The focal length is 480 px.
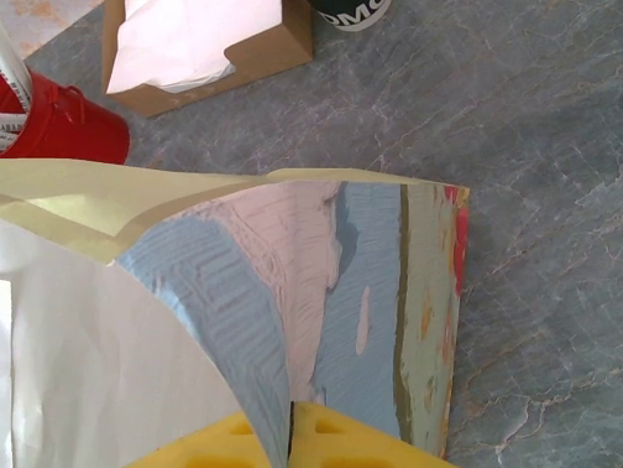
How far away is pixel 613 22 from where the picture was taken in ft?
1.088

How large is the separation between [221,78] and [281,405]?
0.416 meters

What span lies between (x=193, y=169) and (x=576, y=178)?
328mm

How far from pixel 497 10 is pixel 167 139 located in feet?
1.063

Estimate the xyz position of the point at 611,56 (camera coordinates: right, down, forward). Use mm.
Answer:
(198, -117, 328)

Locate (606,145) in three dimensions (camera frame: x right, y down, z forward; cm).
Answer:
(19.0, -5.7, 31.9)

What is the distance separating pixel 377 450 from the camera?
72mm

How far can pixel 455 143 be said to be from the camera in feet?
1.192

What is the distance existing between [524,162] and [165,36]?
0.345 m

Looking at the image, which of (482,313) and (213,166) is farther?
(213,166)

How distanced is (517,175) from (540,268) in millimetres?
66

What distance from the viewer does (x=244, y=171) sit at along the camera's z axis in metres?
0.446

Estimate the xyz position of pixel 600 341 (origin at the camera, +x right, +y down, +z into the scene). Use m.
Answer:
(0.176, 0.065, 0.300)

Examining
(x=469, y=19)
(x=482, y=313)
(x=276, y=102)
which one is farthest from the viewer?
(x=276, y=102)

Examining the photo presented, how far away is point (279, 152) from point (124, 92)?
169 millimetres

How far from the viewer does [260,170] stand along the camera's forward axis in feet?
1.436

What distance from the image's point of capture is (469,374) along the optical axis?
0.328 metres

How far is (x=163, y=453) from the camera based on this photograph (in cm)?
6.9

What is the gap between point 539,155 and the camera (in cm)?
33.6

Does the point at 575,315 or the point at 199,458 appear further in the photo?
the point at 575,315

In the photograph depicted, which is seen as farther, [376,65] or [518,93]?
[376,65]

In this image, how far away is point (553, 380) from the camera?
12.05 inches

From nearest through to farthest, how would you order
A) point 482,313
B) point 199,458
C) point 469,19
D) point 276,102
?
point 199,458 → point 482,313 → point 469,19 → point 276,102
